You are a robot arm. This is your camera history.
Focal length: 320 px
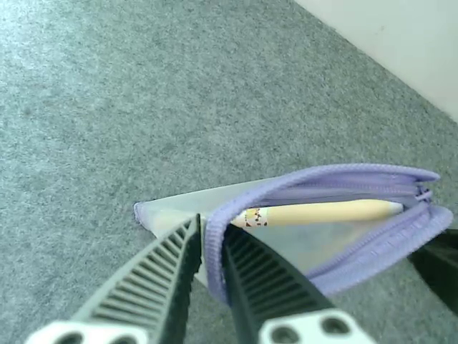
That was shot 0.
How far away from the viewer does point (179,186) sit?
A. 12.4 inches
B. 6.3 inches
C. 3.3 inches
A
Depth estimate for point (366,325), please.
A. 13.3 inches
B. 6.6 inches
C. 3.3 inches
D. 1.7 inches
A
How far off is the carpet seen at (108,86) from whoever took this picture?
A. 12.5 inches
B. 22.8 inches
A
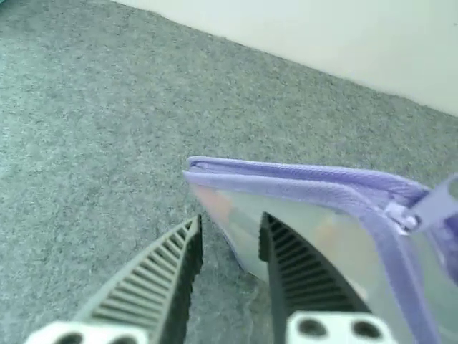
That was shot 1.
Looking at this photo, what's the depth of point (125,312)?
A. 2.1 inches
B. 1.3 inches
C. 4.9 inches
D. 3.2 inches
D
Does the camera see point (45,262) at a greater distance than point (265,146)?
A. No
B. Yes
A
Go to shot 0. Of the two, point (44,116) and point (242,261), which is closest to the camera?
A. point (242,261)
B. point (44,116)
A
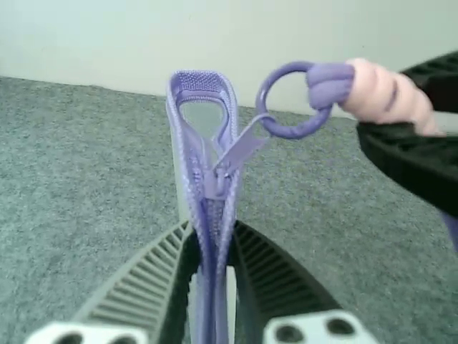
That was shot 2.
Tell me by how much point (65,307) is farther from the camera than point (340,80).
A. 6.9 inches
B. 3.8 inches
A
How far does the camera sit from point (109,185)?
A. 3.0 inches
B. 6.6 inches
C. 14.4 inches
C
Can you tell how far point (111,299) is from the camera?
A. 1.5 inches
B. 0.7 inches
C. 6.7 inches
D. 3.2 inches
D
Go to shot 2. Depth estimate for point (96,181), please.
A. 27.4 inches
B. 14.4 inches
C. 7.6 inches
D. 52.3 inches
B
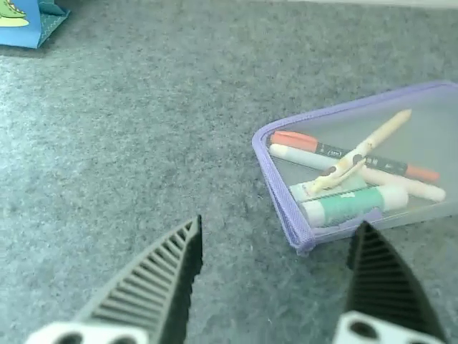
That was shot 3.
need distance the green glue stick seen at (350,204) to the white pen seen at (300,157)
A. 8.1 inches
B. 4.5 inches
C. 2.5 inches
C
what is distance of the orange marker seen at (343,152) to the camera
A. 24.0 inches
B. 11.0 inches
B
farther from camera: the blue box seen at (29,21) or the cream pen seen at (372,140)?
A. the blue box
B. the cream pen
A
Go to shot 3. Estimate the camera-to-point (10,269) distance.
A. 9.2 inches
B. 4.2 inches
A
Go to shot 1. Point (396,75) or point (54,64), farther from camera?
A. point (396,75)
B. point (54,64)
A
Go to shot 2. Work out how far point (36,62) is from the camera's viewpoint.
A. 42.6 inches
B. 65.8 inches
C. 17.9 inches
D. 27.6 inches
C
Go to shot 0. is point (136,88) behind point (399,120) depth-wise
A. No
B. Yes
A
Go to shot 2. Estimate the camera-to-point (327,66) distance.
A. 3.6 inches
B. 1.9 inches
A
